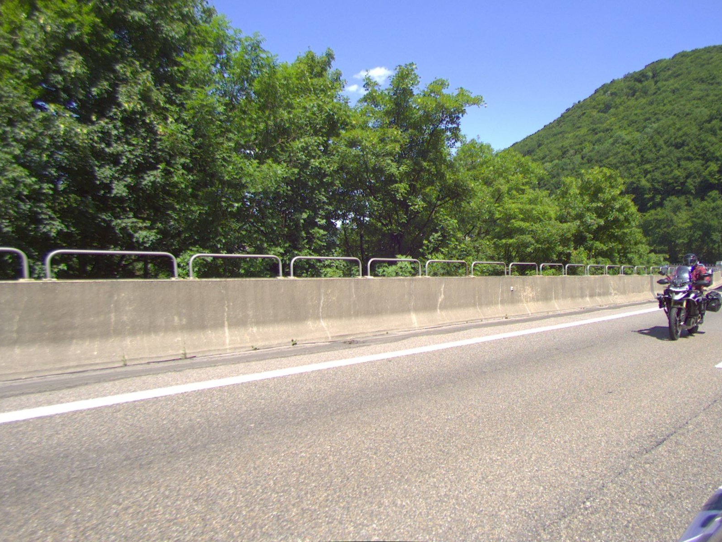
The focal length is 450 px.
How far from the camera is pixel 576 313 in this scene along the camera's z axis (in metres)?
14.2

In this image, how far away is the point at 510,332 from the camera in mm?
9919

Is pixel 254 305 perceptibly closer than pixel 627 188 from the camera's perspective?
Yes

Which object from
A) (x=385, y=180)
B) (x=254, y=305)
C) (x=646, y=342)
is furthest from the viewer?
(x=385, y=180)

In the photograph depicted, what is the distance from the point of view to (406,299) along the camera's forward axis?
1037cm

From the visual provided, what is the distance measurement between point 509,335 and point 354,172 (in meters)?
11.0

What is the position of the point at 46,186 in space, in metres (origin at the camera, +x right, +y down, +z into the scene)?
(-6.90, -1.79, 10.04)

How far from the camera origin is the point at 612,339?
903cm

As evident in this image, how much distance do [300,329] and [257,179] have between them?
578 cm

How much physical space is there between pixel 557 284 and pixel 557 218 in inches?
675

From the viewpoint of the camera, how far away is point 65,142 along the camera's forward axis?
990 cm

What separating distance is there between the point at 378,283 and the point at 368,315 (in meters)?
0.71

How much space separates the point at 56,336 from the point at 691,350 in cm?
1012

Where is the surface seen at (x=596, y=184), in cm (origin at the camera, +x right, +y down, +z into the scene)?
(1654, -583, 3086)

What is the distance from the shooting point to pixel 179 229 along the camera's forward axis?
39.2 ft

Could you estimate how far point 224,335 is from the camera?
7.53m

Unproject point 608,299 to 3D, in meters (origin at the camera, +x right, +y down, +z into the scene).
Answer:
(9.95, 1.09, 17.69)

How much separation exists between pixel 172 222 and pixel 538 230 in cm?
1990

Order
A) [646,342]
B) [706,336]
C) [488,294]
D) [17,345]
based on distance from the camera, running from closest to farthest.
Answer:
[17,345]
[646,342]
[706,336]
[488,294]

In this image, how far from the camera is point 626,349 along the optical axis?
7865mm

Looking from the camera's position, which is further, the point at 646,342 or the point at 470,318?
the point at 470,318

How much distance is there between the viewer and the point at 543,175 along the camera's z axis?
28023mm

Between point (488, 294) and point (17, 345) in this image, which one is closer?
point (17, 345)
